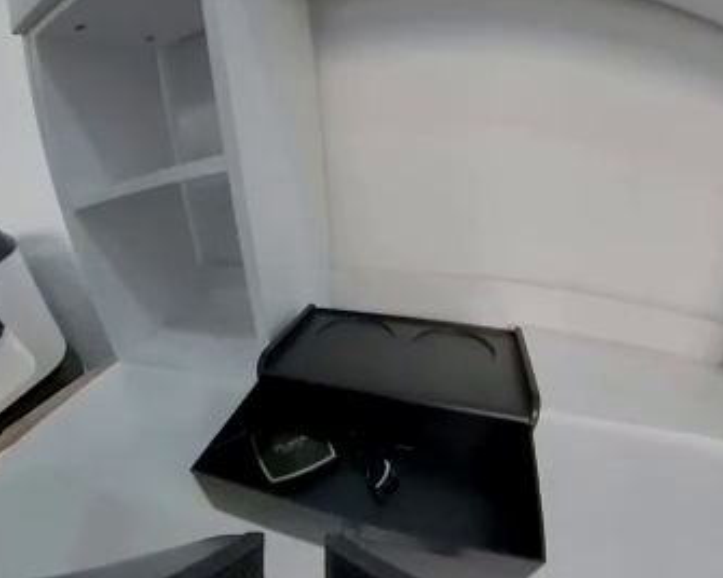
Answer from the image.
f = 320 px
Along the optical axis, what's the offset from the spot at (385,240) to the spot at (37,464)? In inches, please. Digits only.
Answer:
-11.9
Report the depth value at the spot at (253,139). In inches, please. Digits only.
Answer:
11.7
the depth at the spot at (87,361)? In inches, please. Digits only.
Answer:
33.9
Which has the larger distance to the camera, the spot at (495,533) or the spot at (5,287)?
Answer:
spot at (5,287)
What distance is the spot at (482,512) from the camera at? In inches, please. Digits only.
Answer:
8.5
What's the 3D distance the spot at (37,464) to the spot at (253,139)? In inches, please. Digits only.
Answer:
16.8
